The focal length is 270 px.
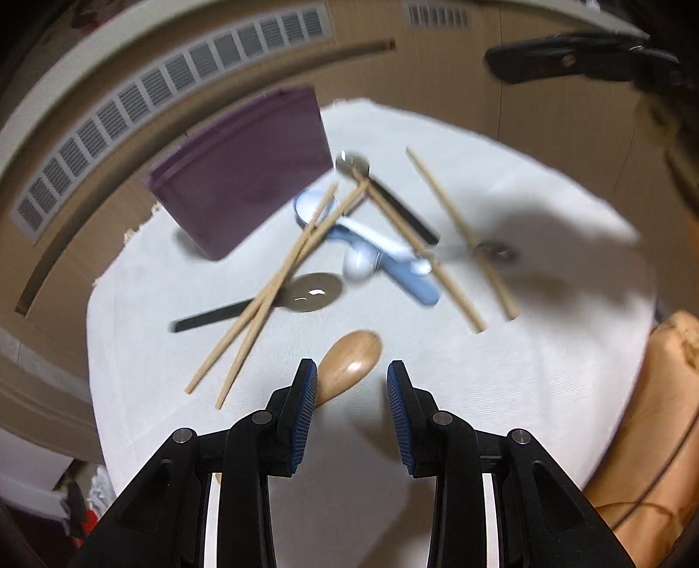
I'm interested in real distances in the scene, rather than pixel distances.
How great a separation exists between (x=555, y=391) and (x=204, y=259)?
1.076 ft

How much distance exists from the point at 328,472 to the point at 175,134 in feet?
1.456

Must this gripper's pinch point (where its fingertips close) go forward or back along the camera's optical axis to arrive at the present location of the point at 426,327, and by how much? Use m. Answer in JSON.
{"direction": "forward", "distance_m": 0.041}

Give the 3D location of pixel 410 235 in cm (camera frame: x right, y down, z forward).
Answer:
(4.9, -5.0, 21.3)

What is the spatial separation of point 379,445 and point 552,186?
31.1cm

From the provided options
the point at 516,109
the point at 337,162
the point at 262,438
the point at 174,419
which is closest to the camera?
the point at 262,438

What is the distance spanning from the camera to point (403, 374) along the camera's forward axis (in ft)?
0.349

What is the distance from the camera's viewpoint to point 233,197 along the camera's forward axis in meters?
0.220

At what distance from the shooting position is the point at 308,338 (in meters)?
0.183

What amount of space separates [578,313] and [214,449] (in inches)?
9.13

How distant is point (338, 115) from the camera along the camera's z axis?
1.252ft

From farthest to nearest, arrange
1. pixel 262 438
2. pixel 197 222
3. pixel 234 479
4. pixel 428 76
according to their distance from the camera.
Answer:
pixel 428 76, pixel 197 222, pixel 262 438, pixel 234 479

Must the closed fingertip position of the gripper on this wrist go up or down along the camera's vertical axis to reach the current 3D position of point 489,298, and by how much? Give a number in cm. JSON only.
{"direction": "up", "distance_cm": 3.3}

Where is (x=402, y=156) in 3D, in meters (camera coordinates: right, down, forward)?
(0.062, -0.166, 0.285)

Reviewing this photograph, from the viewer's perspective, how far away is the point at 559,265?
0.173 meters

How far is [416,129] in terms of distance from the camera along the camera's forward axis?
0.320 m

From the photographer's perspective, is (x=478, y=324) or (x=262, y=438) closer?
(x=262, y=438)

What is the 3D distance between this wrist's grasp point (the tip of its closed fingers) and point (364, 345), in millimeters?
33

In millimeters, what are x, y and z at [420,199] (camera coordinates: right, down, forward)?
(66, -92, 238)

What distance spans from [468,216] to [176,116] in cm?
40.1

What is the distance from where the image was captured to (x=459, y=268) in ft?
0.624

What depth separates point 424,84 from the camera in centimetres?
48.1

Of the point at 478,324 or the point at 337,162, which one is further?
the point at 337,162

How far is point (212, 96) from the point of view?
0.898ft

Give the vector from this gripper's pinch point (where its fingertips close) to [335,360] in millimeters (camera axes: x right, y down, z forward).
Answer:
(-9, 4, 29)

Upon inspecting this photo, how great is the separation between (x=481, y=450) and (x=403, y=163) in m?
0.291
